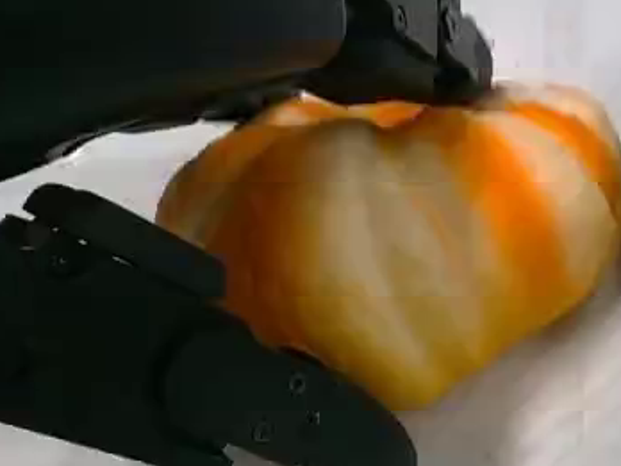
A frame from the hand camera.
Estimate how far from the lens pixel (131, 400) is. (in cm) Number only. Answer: 9.0
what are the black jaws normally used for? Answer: they're normally used for gripping and picking things up.
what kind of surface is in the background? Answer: it's a plain white or pale grey surface.
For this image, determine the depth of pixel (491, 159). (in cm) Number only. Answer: 13.4
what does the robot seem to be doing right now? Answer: it seems to be grasping or reaching around a rounded, ridged orange and cream object.
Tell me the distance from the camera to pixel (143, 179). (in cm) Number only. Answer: 24.4
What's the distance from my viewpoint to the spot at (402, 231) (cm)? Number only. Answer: 12.7
